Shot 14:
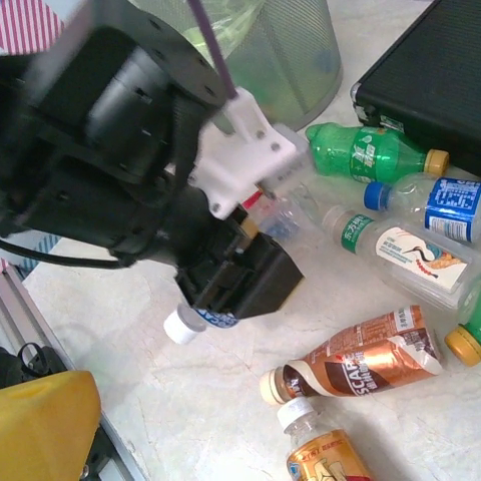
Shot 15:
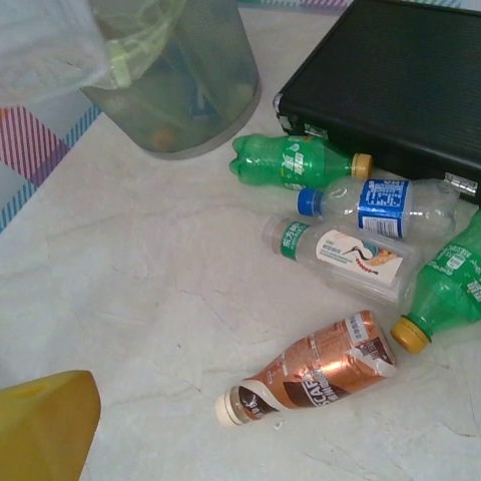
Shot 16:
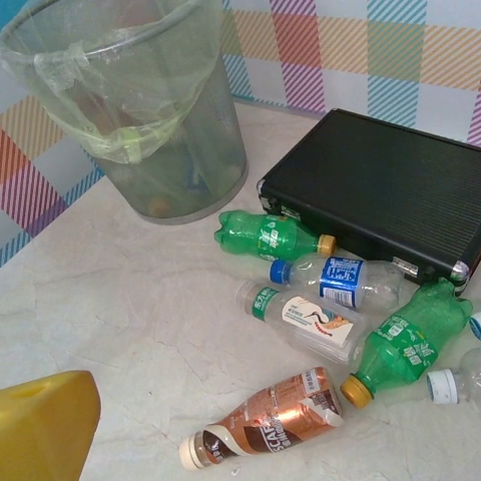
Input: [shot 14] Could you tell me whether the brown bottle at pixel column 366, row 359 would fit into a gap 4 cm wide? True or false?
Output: false
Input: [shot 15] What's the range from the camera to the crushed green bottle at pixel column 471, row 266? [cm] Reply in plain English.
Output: The estimated depth of the crushed green bottle at pixel column 471, row 266 from the camera is 31.4 cm.
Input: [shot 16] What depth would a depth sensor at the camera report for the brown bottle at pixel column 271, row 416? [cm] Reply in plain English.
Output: The brown bottle at pixel column 271, row 416 has a depth from the camera of 36.4 cm.
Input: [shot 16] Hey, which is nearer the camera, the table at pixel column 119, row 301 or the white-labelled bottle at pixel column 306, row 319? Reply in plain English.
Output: Between the table at pixel column 119, row 301 and the white-labelled bottle at pixel column 306, row 319, the one more in the foreground is the white-labelled bottle.
